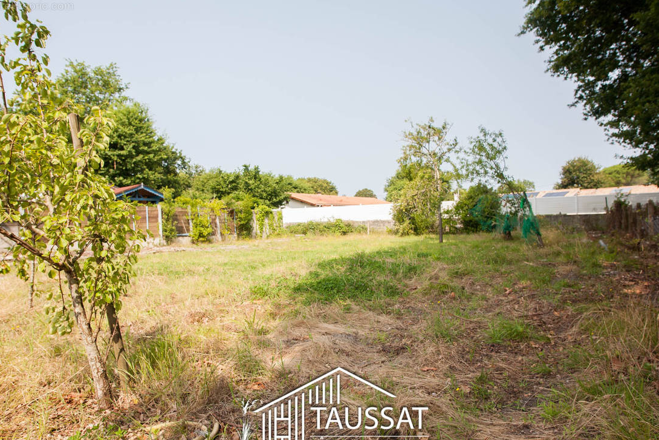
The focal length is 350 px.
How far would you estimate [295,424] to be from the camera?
2.19m

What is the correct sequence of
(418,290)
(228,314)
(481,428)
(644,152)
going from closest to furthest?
(481,428) < (228,314) < (418,290) < (644,152)

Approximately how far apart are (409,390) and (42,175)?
9.37 feet

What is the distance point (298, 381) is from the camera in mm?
2717

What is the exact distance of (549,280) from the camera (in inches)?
222

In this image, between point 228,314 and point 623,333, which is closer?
point 623,333

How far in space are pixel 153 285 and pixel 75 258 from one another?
12.4ft

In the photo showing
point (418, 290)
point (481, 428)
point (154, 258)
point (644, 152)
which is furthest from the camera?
point (154, 258)

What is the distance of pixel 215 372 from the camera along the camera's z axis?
276 cm

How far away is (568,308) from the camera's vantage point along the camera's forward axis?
4.18m

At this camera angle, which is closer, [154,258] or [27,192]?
[27,192]

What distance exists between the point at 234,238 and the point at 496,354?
52.4 ft

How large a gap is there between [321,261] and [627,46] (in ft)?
24.8

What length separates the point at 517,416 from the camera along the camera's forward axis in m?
2.21

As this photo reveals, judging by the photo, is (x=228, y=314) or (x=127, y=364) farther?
(x=228, y=314)

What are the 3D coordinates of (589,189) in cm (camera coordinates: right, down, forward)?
(2268, -266, 3013)

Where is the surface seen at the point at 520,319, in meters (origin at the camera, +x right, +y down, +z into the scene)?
(2.24, 1.17, 4.02)

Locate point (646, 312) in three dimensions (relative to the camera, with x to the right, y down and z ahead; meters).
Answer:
(2.98, 0.87, 3.22)

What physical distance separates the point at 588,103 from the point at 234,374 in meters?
9.30

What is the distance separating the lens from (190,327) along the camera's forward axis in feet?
12.3

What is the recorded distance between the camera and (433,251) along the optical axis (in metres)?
9.11

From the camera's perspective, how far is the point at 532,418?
217 cm

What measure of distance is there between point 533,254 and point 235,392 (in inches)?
308
